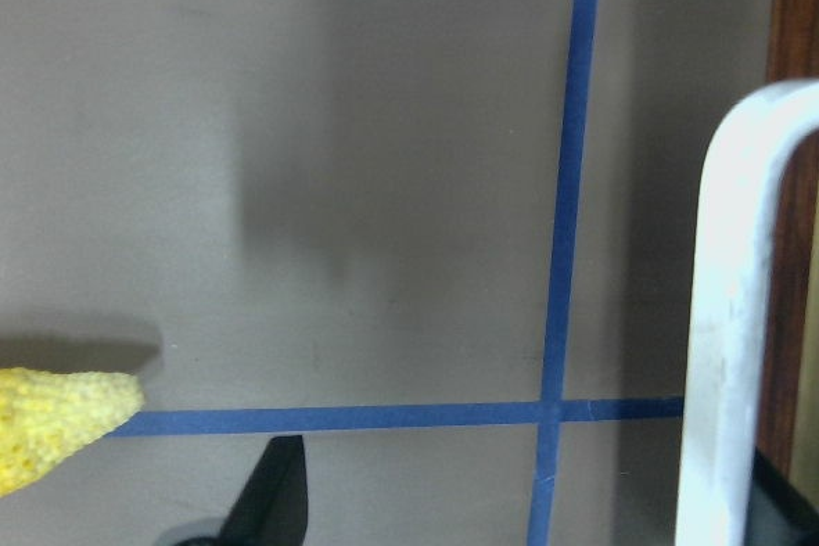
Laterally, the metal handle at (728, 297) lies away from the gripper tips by 5.7 centimeters to the right.
